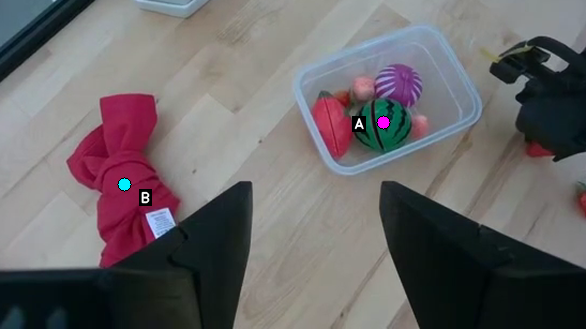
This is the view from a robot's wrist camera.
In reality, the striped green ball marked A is 2.3 inches wide.
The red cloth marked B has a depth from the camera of 13.6 inches.
